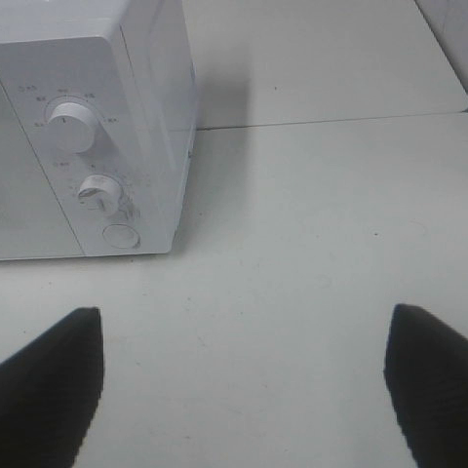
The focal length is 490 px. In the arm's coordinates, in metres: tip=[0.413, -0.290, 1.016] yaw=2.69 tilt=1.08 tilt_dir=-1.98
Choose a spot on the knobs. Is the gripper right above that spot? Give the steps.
Knobs: at (73, 112)
Where the gripper would land: below the image
Gap right in the image ≈ -0.136 m
Gap up in the image ≈ 0.253 m
Image right, in the arm's axes = (cos(yaw), sin(yaw)) = (cos(2.69), sin(2.69)) = (-0.900, 0.436)
Image up, in the arm's axes = (-sin(yaw), cos(yaw)) = (-0.436, -0.900)
Move = gap right · image right + gap up · image up = -0.136 · (-0.900, 0.436) + 0.253 · (-0.436, -0.900) = (0.012, -0.287) m
Goal = tip + move = (0.413, -0.290) + (0.012, -0.287) = (0.425, -0.577) m
Length of the move = √(0.012² + (-0.287)²) = 0.287 m
Lined up (within 0.02 m)? 0.287 ≥ 0.02, so no
